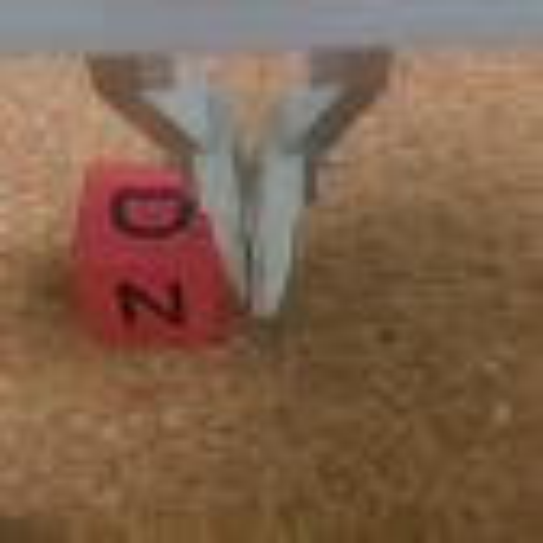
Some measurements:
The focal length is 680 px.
Input: What distance is the spot at pixel <67, 384> from the camera at in mm? Digits only.
Output: 180
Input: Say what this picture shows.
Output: The picture shows a closed gripper beside a red block marked with black letters on a brown, cork-like surface.
Input: What's the camera's distance to the spot at pixel <436, 397> in mm? Digits only.
Output: 186
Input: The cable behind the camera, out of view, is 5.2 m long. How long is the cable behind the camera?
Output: The cable is 5.2 m long.
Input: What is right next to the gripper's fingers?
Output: A red lettered block
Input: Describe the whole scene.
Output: A pale gripper with its two fingers closed together reaches down from the top of the view. Beside it, on the left, a red block with black letters rests on a speckled brown surface. The rest of the surface is mostly bare, apart from a few small pale specks.
Input: Please verify whether the lens is less than 94mm from the pink block at pixel <145, 255>. True or false?
Output: false
